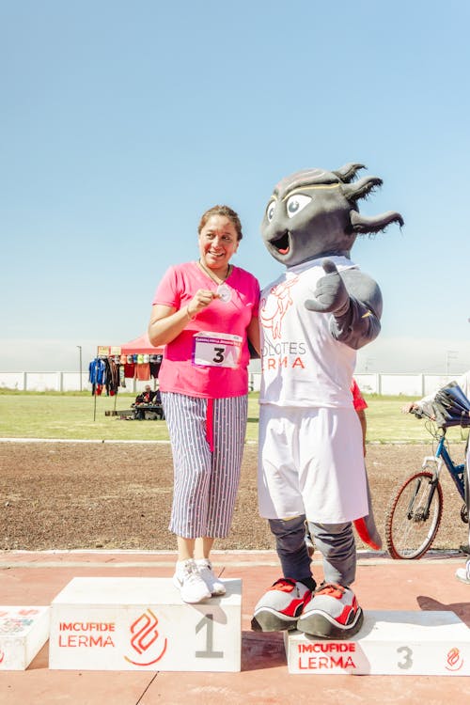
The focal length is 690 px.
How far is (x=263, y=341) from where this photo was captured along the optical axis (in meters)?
3.42

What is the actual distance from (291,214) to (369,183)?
1.38 feet

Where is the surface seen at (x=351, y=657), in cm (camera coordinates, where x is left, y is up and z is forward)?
(-50, -132, 298)

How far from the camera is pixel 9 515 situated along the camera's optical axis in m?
6.53

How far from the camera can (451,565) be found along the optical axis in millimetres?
4902

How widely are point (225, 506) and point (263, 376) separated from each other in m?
0.65

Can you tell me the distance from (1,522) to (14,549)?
3.49 feet

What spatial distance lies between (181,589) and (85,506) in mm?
4253

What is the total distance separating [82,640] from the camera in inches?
118

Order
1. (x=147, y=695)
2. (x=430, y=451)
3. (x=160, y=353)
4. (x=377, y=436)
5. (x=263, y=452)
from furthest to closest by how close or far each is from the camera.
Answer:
(x=160, y=353) > (x=377, y=436) > (x=430, y=451) > (x=263, y=452) > (x=147, y=695)

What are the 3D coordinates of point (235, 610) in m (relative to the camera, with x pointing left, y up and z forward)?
(0.00, -1.12, 2.97)

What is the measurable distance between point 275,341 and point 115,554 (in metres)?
2.55

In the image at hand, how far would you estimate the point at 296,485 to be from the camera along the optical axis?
323 cm

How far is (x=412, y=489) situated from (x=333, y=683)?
109 inches

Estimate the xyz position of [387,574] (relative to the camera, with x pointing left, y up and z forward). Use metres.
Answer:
(-1.03, -1.50, 4.64)

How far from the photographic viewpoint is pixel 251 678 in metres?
2.91

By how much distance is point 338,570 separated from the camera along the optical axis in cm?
317

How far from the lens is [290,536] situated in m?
3.32

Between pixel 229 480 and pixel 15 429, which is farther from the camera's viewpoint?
pixel 15 429

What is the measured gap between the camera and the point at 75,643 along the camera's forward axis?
2996 mm

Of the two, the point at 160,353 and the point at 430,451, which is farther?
the point at 160,353

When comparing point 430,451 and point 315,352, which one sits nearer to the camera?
point 315,352

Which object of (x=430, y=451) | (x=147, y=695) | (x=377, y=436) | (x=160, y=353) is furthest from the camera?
(x=160, y=353)
